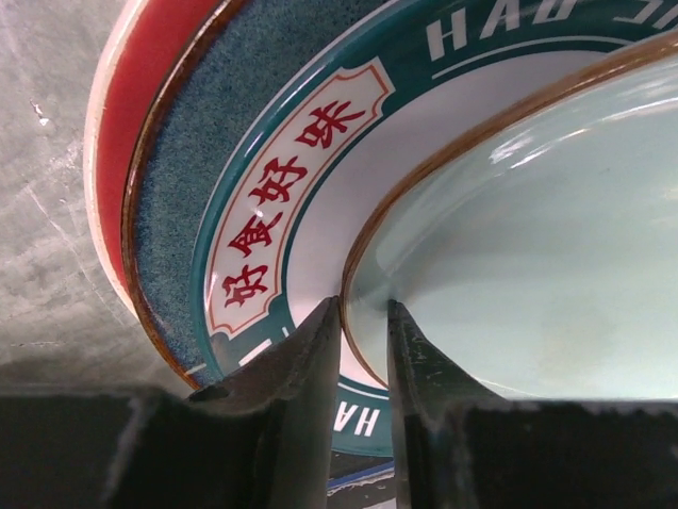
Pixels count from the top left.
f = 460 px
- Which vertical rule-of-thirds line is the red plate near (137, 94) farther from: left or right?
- Right
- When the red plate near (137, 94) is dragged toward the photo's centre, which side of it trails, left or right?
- Left
